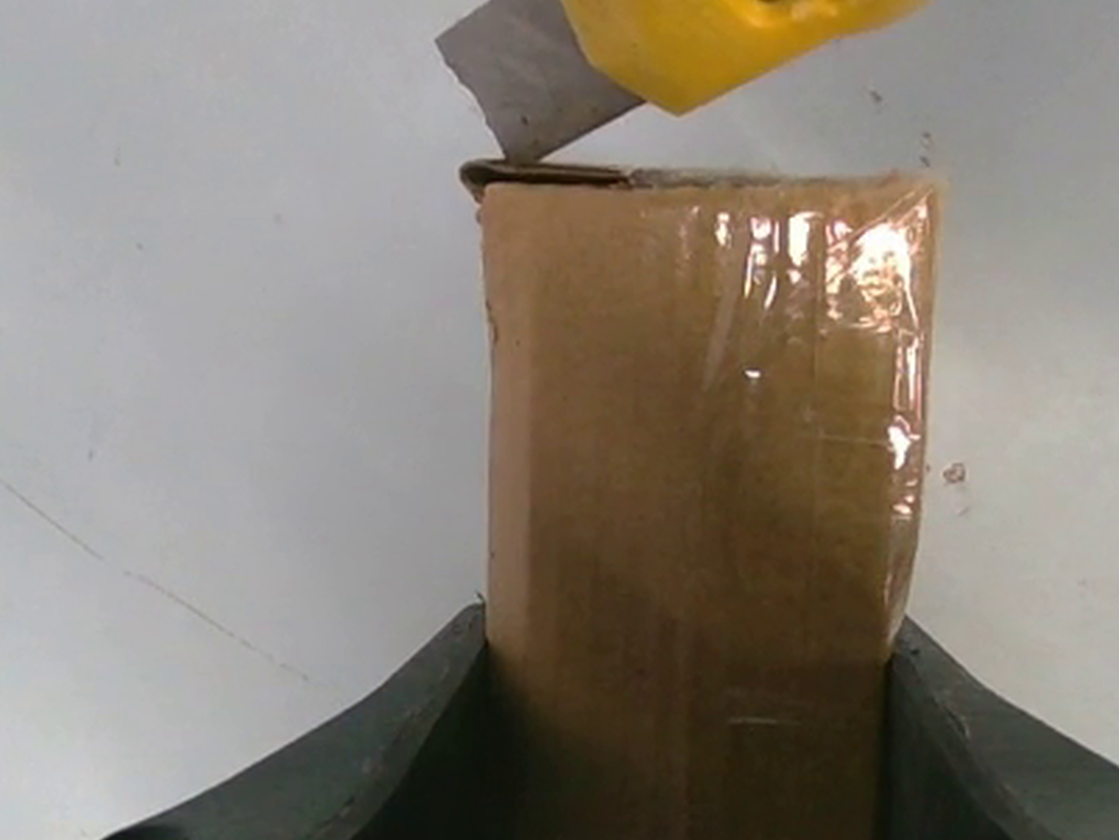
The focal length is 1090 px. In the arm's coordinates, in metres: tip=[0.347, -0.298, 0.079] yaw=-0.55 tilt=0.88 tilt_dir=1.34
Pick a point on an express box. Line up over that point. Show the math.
Express box: pixel (699, 459)
Where the gripper would land: (693, 623)
Gap right in the picture ≈ 0.012 m
Gap up in the picture ≈ 0.023 m
Picture right, in the arm's axes = (cos(yaw), sin(yaw)) = (cos(-0.55), sin(-0.55)) = (0.853, -0.523)
Picture up, in the arm's axes = (-sin(yaw), cos(yaw)) = (0.523, 0.853)
Move = gap right × picture right + gap up × picture up = 0.012 × (0.853, -0.523) + 0.023 × (0.523, 0.853) = (0.022, 0.013) m
Goal = tip + move = (0.347, -0.298) + (0.022, 0.013) = (0.369, -0.285) m
Length of the move = √(0.022² + 0.013²) = 0.026 m
Lined up to begin with (within 0.02 m)? 0.026 ≥ 0.02, so no
